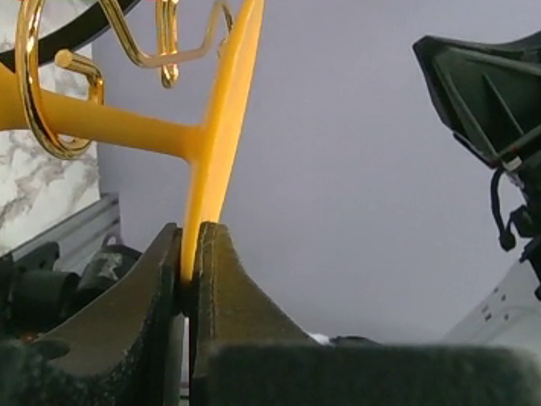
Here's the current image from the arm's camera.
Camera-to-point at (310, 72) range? 80.2 cm
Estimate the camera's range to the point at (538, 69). 37.8 cm
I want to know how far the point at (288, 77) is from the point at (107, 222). 33.1 cm
